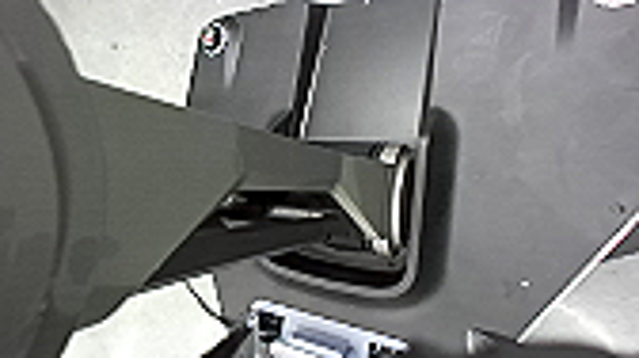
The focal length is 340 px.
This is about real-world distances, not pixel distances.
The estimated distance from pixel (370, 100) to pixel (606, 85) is 10.3 in.
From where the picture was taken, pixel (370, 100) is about 19.5 in away.
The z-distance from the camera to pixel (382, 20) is 20.7 in.
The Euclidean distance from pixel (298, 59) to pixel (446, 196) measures 12.0 in.
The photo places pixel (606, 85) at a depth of 13.4 in.
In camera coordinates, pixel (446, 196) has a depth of 15.0 in.
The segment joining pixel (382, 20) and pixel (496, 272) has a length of 15.3 in.
